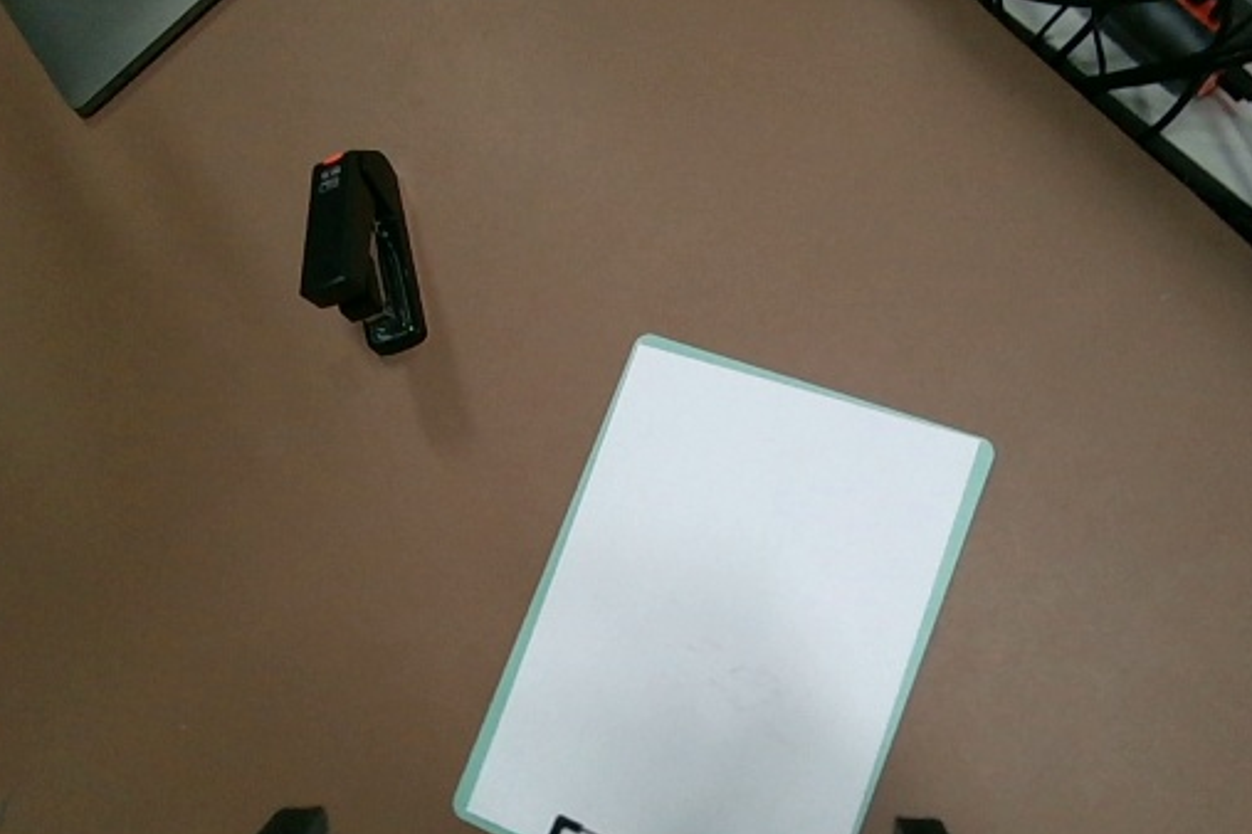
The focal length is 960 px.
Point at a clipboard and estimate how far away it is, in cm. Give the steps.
Pixel: (685, 743)
Endpoints: (542, 584), (900, 714)
Size in pixels = sqrt((900 - 542)^2 + (714 - 584)^2) = 381 px
Real size: about 21.9 cm
Distance from the camera = focal length * real size / size in pixels = 960 * 21.9 / 381 = 55.2 cm
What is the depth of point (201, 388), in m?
0.660
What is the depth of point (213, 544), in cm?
63.5
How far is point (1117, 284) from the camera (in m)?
0.530
